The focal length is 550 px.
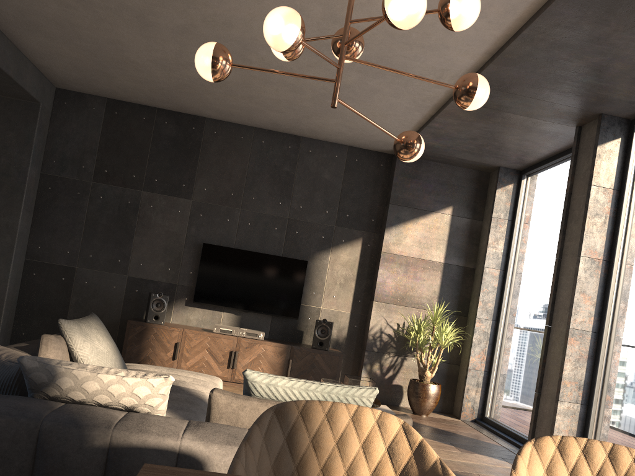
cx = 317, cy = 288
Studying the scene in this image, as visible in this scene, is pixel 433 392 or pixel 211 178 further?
pixel 211 178

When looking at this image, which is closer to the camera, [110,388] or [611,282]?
[110,388]

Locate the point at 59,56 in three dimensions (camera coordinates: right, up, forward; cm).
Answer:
(-254, 229, 540)

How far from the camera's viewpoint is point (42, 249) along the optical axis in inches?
250

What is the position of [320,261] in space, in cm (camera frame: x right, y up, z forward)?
(3, 33, 672)

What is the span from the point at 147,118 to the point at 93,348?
14.2 feet

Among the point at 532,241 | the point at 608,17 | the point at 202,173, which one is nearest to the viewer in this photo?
the point at 608,17

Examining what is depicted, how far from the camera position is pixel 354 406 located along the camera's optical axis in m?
1.34

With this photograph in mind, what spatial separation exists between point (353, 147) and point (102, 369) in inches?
213

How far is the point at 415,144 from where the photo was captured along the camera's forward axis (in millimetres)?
3287

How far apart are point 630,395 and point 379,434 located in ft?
11.6

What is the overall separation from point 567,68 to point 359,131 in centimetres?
264

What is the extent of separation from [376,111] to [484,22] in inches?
77.7

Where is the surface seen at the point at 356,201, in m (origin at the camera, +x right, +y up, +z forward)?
(0.48, 1.07, 6.78)

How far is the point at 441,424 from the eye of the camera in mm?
5863

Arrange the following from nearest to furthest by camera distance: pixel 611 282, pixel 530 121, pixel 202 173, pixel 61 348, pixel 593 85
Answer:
pixel 61 348 → pixel 593 85 → pixel 611 282 → pixel 530 121 → pixel 202 173

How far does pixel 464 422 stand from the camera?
624 cm

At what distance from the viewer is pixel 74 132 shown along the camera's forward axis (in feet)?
21.0

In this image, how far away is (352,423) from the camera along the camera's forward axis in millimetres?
1325

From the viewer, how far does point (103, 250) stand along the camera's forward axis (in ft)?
21.1

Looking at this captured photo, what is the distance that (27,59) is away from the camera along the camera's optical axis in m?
5.60

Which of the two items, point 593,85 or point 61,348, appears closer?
point 61,348

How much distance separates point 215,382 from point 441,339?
111 inches
